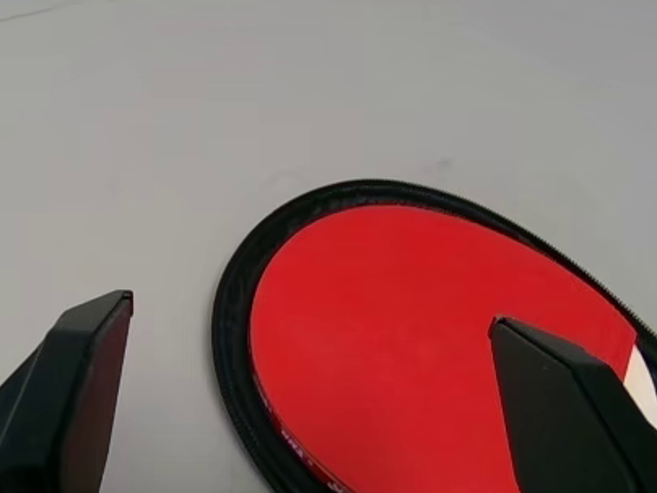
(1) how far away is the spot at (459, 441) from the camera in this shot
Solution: ~21.7 cm.
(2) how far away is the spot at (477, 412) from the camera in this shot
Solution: ~22.6 cm.
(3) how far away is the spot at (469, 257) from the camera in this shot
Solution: ~27.4 cm.
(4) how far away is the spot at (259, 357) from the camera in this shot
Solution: ~22.0 cm.
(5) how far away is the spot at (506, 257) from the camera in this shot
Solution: ~27.8 cm.
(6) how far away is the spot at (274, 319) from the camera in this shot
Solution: ~23.2 cm.
